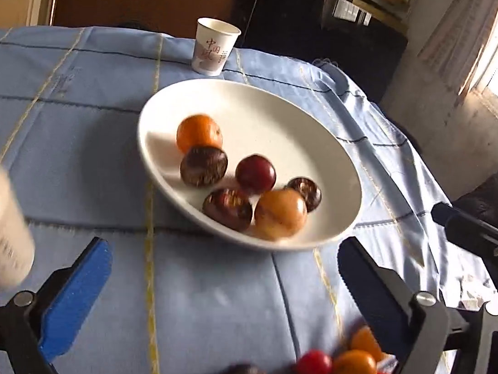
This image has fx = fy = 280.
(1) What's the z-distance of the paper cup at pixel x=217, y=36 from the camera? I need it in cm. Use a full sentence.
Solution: The paper cup at pixel x=217, y=36 lies at roughly 39.9cm from the camera.
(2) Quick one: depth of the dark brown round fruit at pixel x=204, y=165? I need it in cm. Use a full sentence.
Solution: Looking through the camera, the dark brown round fruit at pixel x=204, y=165 is about 24.0cm away.
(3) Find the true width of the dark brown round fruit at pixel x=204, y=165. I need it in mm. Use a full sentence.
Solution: The dark brown round fruit at pixel x=204, y=165 has a width of 41mm.
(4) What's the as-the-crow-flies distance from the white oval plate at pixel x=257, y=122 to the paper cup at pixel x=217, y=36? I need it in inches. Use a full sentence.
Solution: Measured point to point, the white oval plate at pixel x=257, y=122 and the paper cup at pixel x=217, y=36 are 6.0in apart.
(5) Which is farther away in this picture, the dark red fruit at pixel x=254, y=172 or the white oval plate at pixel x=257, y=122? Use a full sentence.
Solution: Given the dark red fruit at pixel x=254, y=172 and the white oval plate at pixel x=257, y=122, the farther one from the lens is the white oval plate.
